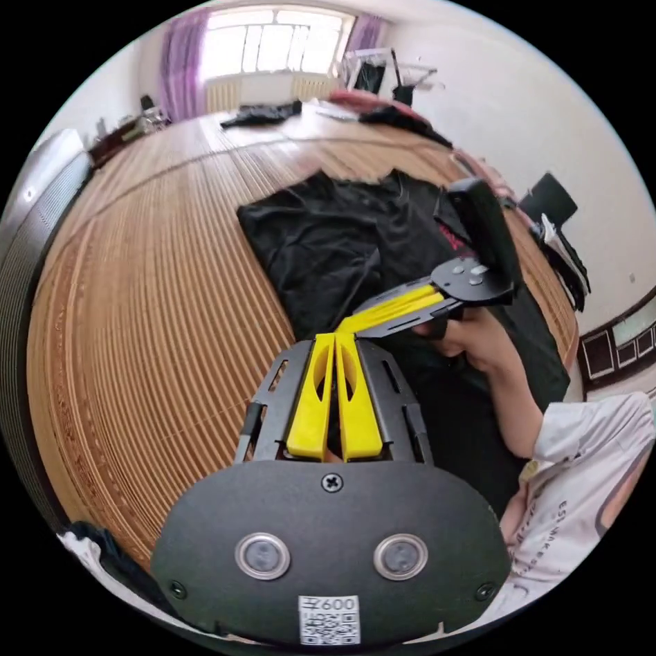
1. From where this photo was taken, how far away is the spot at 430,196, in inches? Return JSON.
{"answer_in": 21.6}
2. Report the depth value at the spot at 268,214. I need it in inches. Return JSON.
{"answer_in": 14.3}
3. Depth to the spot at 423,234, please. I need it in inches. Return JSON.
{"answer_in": 17.5}
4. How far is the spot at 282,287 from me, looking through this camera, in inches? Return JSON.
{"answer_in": 12.2}
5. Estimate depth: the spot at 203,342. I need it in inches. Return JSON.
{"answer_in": 10.6}
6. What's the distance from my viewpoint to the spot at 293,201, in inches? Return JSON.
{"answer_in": 15.9}
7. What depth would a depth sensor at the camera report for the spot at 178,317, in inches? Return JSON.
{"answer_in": 10.8}
